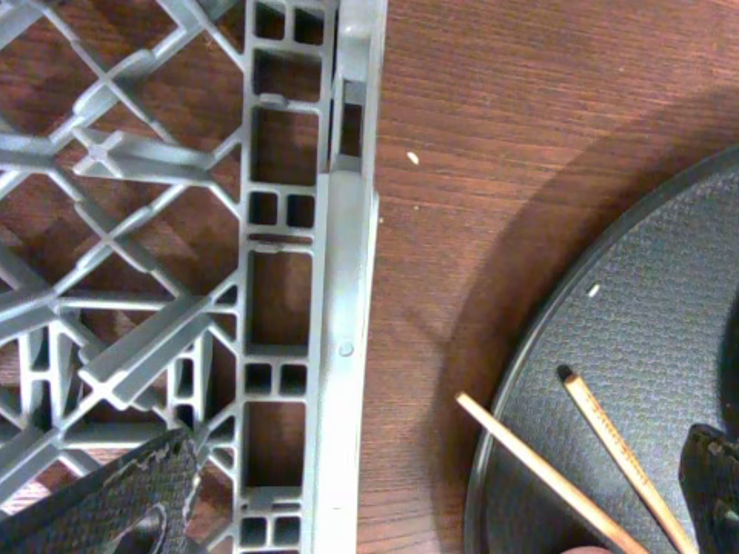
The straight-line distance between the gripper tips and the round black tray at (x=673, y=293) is 18.7 cm.
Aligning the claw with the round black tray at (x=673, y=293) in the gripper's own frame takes 11.2 cm right and 4.1 cm down.
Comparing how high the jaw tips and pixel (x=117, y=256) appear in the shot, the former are lower.
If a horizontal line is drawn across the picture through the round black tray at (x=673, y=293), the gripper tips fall below it.
